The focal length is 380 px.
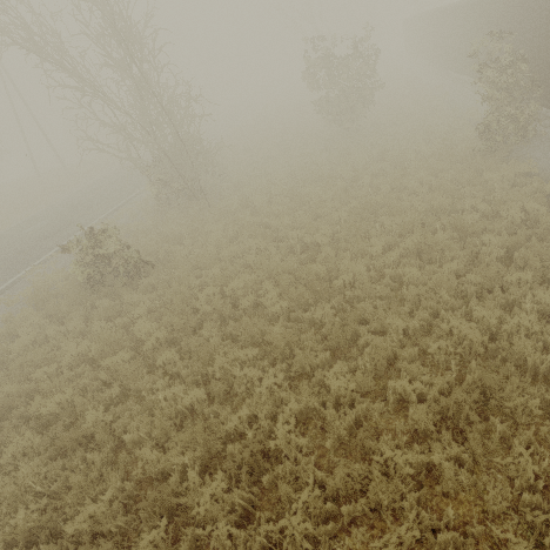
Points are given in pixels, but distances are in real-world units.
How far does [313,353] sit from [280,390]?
95 centimetres

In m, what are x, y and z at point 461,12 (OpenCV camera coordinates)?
(10.77, -15.16, 20.29)

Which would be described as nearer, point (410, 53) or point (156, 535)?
point (156, 535)

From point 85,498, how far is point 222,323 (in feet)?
14.7

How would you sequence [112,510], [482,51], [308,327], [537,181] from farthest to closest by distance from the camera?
[482,51], [537,181], [308,327], [112,510]

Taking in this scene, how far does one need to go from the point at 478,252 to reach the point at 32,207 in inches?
1130

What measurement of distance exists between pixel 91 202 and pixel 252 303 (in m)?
17.9

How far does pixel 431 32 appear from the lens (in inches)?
1138

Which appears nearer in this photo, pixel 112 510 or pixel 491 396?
pixel 491 396

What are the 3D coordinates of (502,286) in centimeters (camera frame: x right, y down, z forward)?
(508, 25, 799)

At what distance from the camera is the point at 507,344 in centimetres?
627

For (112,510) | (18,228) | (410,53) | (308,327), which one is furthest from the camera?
(410,53)

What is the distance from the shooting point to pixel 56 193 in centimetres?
3046

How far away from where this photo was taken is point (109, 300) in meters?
12.1

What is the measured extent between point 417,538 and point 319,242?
302 inches

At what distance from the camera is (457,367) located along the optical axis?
6308mm

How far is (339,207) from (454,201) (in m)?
3.99

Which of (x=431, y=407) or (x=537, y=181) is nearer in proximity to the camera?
(x=431, y=407)

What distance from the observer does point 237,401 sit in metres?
7.45

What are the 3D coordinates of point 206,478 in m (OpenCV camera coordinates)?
(-1.02, 3.12, 6.01)

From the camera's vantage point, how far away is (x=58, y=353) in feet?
33.3

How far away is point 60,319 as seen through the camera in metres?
12.1

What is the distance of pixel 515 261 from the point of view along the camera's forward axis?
326 inches
